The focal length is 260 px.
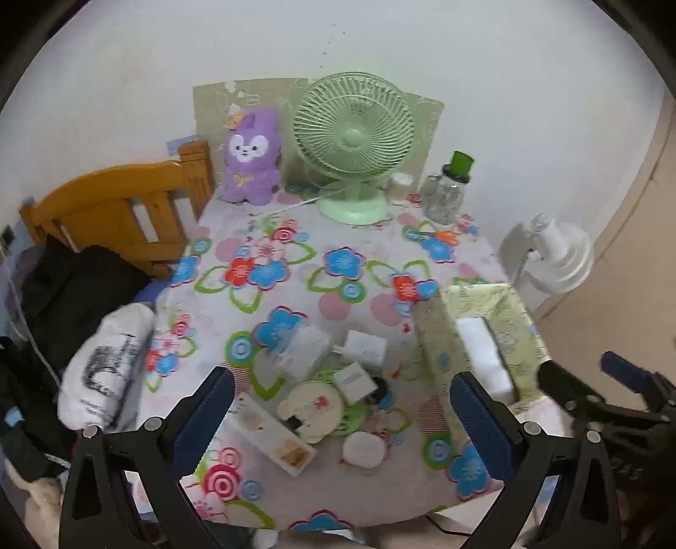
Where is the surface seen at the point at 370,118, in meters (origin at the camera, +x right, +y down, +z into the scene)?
(0.046, -0.272, 0.332)

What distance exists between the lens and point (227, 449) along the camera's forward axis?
26.6 centimetres

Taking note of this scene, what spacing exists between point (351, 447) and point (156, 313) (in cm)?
60.0

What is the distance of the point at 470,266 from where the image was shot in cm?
52.8

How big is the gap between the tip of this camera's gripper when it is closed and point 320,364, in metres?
0.238

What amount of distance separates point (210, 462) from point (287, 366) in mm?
174

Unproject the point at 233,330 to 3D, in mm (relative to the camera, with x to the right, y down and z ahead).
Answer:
(-164, 55, 371)

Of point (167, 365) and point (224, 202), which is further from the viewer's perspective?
point (224, 202)

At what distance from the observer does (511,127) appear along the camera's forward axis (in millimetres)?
499

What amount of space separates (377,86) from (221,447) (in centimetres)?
55.2

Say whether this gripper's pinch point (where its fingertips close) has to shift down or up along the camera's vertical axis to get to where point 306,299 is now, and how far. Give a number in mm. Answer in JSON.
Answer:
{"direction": "up", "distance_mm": 27}

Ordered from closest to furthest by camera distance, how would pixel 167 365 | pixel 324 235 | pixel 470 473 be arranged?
1. pixel 470 473
2. pixel 167 365
3. pixel 324 235

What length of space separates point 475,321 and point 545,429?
256 millimetres

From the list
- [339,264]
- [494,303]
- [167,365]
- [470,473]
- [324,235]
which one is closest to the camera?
[470,473]

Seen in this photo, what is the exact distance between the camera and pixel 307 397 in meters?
0.310

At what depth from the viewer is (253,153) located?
479 mm

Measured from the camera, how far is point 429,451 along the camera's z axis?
0.294m

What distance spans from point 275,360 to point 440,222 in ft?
1.668

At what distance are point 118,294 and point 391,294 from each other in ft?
2.642

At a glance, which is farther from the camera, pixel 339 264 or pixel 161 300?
pixel 161 300

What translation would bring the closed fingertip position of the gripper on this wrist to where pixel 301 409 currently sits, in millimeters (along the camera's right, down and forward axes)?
(-49, 108, 170)

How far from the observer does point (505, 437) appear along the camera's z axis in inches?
2.44

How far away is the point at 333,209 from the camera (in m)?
0.558

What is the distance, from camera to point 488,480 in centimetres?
26.3

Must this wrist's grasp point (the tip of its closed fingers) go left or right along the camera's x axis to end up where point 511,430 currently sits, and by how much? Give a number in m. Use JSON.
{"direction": "right", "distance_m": 0.057}

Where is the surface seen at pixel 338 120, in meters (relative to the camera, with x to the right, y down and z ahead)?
(-0.004, -0.272, 0.339)

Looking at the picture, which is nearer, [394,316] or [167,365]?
[167,365]
